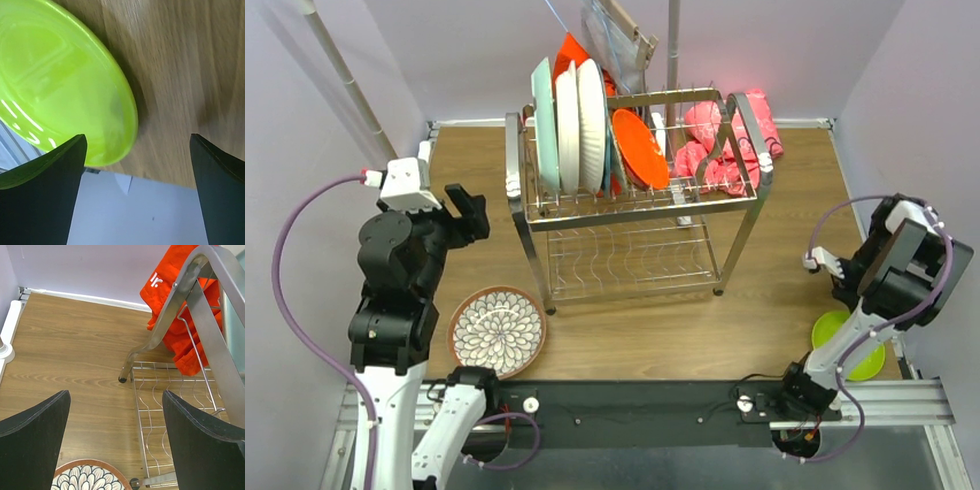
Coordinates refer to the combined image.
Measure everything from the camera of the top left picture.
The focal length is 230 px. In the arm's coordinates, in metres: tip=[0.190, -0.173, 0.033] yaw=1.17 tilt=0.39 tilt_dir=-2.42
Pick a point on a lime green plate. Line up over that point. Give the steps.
Lime green plate: at (41, 66)
Going straight down, the gripper lands at: (150, 111)
Error right in the picture ≈ -0.083 m
Error up in the picture ≈ 0.028 m
Picture right, in the arm's axes = (cos(yaw), sin(yaw)) = (cos(1.17), sin(1.17)) = (0.390, 0.921)
Picture up, in the arm's axes = (-sin(yaw), cos(yaw)) = (-0.921, 0.390)
Move = error right × picture right + error up × picture up = -0.083 × (0.390, 0.921) + 0.028 × (-0.921, 0.390) = (-0.058, -0.066) m
New position = tip + move = (0.190, -0.173) + (-0.058, -0.066) = (0.132, -0.239) m
Length of the move = √((-0.058)² + (-0.066)²) = 0.088 m
Lined up before the move (within 0.02 m)? 0.088 ≥ 0.02, so no
